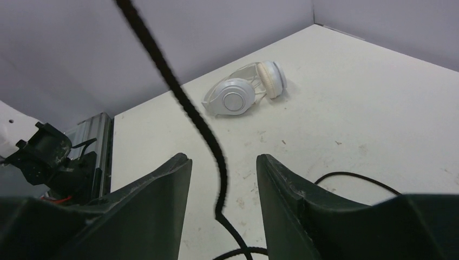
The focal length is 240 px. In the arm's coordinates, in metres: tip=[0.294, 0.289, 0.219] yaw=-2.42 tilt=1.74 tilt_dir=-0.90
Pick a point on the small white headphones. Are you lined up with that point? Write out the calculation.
Small white headphones: pixel (228, 99)
Going straight down, the gripper lands: below the picture
Offset right in the picture: about -0.037 m
Offset up in the picture: about 0.321 m
Picture right, in the arm's axes = (cos(yaw), sin(yaw)) = (cos(-2.42), sin(-2.42)) = (-0.751, -0.661)
Picture up, in the arm's axes = (-sin(yaw), cos(yaw)) = (0.661, -0.751)
Move = offset right * picture right + offset up * picture up = -0.037 * (-0.751, -0.661) + 0.321 * (0.661, -0.751) = (0.240, -0.217) m
Goal = tip + move = (0.294, 0.289) + (0.240, -0.217) = (0.534, 0.072) m
Distance to move = sqrt(0.240^2 + (-0.217)^2) = 0.324 m
Lined up (within 0.02 m)? 0.324 >= 0.02, so no
